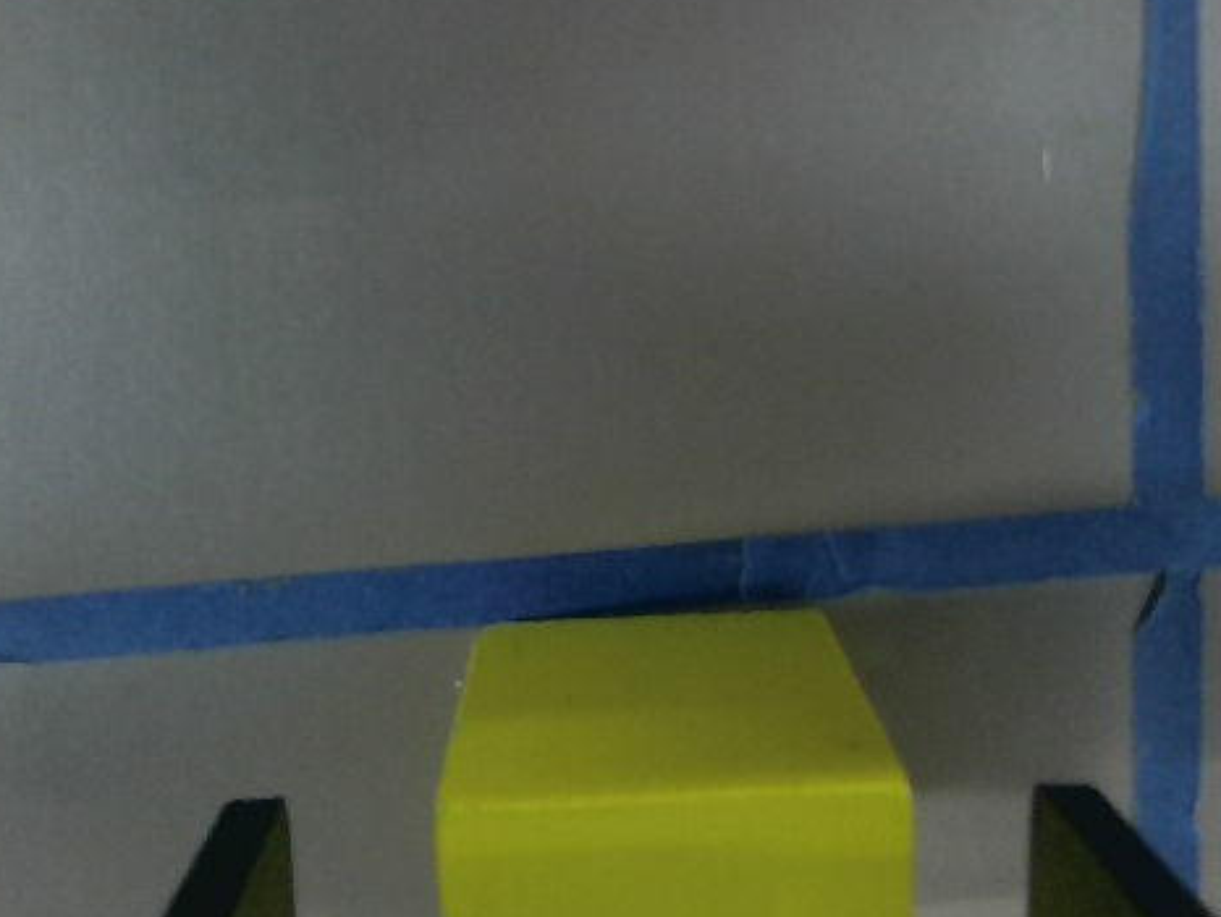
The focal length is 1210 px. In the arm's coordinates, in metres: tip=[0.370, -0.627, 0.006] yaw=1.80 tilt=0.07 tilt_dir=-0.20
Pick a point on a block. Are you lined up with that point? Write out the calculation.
Block: at (674, 792)
Spot straight below the gripper: (651, 819)
Offset right in the image ≈ 0.001 m
Offset up in the image ≈ 0.021 m
Image right, in the arm's axes = (cos(yaw), sin(yaw)) = (cos(1.80), sin(1.80)) = (-0.227, 0.974)
Image up, in the arm's axes = (-sin(yaw), cos(yaw)) = (-0.974, -0.227)
Move = offset right * image right + offset up * image up = 0.001 * (-0.227, 0.974) + 0.021 * (-0.974, -0.227) = (-0.021, -0.004) m
Goal = tip + move = (0.370, -0.627) + (-0.021, -0.004) = (0.349, -0.631) m
Length of the move = sqrt((-0.021)^2 + (-0.004)^2) = 0.021 m
Lined up (within 0.02 m)? 0.021 >= 0.02, so no
